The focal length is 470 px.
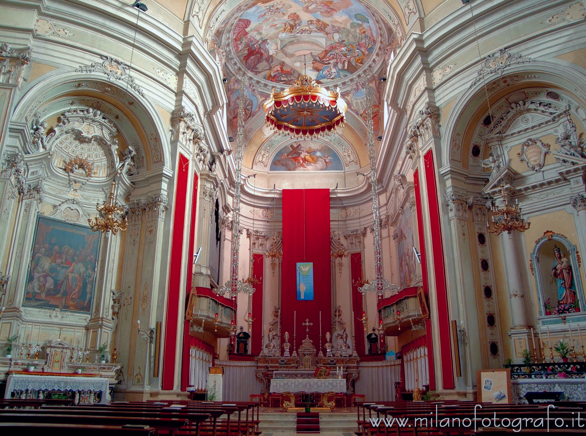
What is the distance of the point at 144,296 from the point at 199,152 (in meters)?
4.94

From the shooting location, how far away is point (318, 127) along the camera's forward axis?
17.2 m

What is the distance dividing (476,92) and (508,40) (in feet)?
4.68

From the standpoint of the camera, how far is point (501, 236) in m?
12.1

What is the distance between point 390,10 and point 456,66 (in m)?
4.02

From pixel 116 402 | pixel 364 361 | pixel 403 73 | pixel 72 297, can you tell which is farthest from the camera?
pixel 364 361

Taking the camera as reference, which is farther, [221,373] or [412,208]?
[412,208]

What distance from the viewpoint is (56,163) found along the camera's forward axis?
11820 mm

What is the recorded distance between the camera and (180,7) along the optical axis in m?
13.9

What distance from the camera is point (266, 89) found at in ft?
68.7

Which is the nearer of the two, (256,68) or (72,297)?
(72,297)

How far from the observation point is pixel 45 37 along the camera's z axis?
11.0 m

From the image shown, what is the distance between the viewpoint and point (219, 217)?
1836 centimetres

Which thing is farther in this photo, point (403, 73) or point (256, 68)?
point (256, 68)

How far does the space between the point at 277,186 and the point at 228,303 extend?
921cm

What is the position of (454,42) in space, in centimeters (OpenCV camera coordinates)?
(439, -477, 1270)

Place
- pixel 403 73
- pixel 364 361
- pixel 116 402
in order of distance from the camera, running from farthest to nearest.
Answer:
1. pixel 364 361
2. pixel 403 73
3. pixel 116 402

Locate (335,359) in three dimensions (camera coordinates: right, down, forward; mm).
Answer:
(1667, 5538, 18297)

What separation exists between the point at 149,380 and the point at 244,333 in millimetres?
7863

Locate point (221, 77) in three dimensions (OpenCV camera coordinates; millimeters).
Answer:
(-2354, -4617, 15320)

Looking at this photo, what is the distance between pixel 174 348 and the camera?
452 inches

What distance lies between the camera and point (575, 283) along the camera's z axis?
1061 centimetres

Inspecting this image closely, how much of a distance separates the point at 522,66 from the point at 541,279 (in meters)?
5.16
